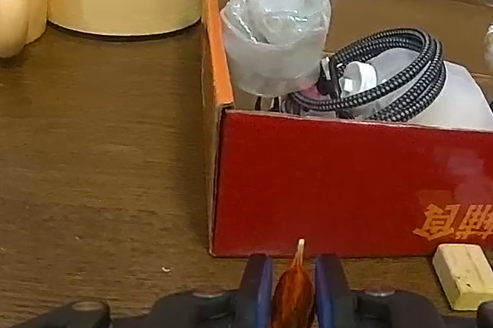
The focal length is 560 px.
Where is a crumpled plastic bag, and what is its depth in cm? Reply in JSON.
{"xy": [271, 24], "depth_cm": 25.9}
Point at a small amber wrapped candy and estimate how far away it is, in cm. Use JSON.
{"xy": [290, 300], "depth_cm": 13.0}
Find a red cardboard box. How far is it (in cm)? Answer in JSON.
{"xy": [447, 198], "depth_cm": 22.6}
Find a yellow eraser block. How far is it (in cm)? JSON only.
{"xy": [462, 275], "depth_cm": 22.2}
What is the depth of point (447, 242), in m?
0.242
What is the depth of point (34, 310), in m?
0.185
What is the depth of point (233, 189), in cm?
20.6
